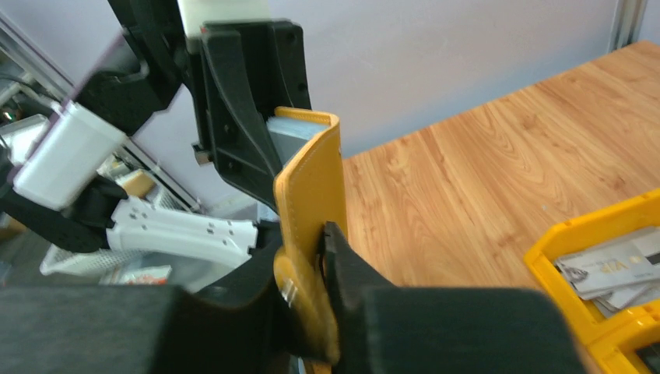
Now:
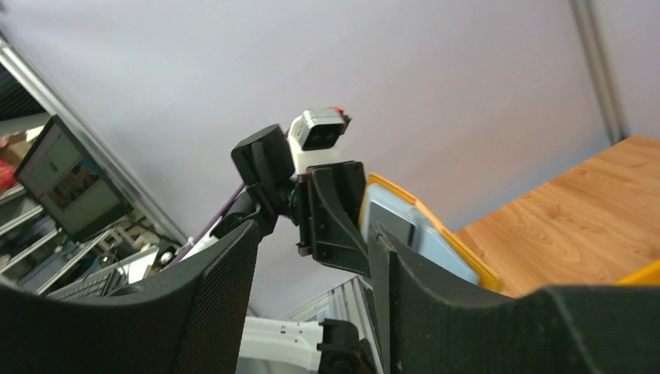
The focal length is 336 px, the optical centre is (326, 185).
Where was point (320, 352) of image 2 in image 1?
[250, 256]
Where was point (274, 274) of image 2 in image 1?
hidden
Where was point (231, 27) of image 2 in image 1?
out of view
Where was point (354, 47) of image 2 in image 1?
out of view
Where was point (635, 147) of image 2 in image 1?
[638, 57]
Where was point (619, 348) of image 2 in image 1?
on the gripper
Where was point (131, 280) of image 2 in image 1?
[15, 157]
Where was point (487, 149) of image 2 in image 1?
[477, 36]
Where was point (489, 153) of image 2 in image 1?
[478, 40]
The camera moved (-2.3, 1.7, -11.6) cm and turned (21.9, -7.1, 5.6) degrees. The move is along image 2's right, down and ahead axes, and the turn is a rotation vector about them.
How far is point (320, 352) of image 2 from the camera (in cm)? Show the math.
In image 1: (250, 256)
Lens distortion: small
With the camera's turn undone = (250, 256) rotated by (-21.9, 7.1, -5.6) degrees = (299, 413)
Parallax in y = 413 − 352 = 61 px
Pixels from centre = 413 − 185 = 228 px
Depth = (focal length × move down − pixels from centre × move ahead) ÷ parallax = (336 × 1.7 − 228 × (-11.6)) ÷ 61 = (571.2 − (-2644.8)) ÷ 61 = 3216 ÷ 61 = 52.7 cm
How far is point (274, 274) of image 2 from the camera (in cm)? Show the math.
In image 1: hidden, so can't triangulate
Depth ≈ 87.4 cm
